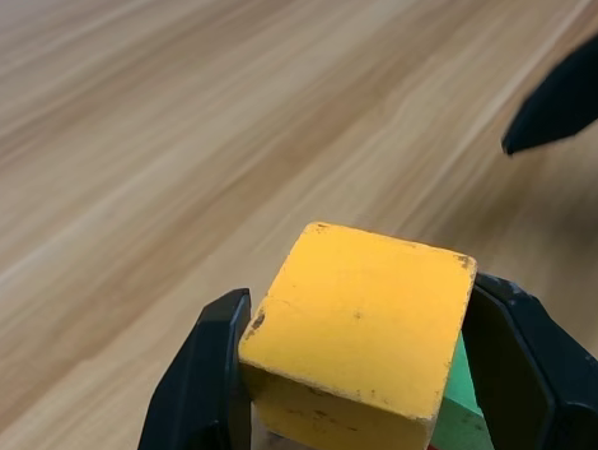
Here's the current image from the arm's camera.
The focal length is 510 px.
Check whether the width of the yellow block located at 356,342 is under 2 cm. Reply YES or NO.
NO.
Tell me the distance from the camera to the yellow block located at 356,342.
9.6 cm.
